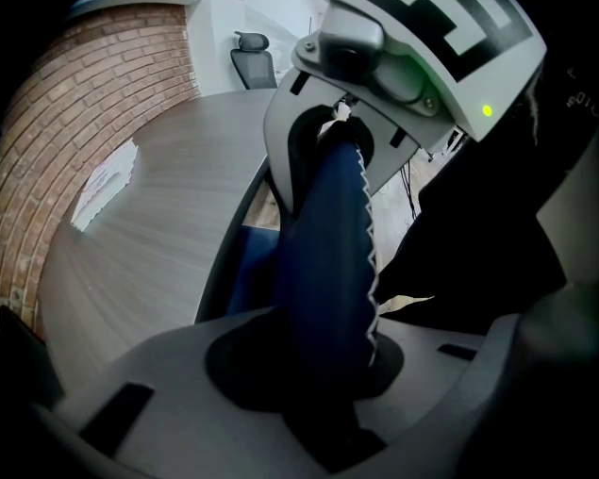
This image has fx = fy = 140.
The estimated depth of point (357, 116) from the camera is 6.3 centimeters.
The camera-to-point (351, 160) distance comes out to 9.9 centimeters.
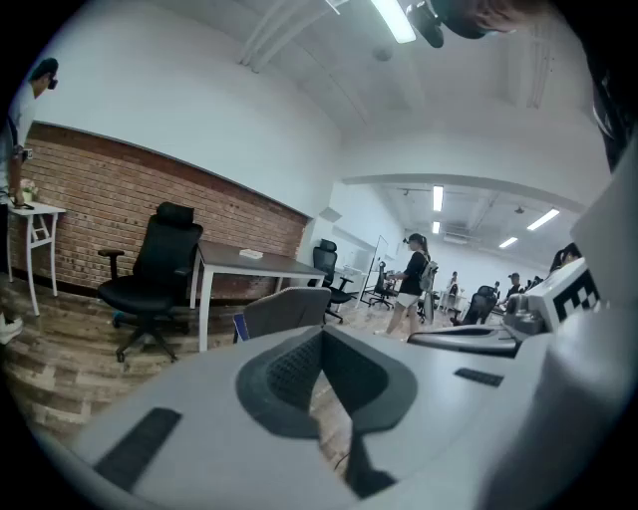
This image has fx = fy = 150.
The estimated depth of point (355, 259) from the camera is 349.8 centimeters.
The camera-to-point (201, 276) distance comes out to 134.9 centimeters.
